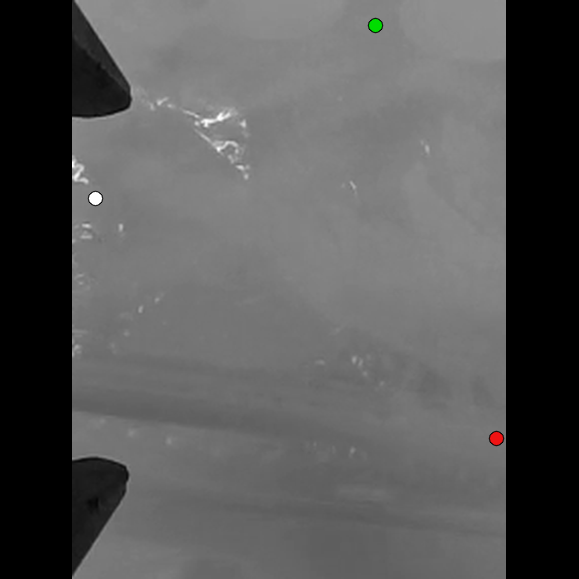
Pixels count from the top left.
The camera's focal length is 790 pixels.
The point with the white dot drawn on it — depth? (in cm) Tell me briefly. Somewhere near 23.9 cm.
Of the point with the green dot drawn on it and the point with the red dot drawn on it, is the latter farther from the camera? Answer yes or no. no
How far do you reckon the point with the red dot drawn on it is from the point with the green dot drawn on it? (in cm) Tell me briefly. Estimated: 14.7 cm.
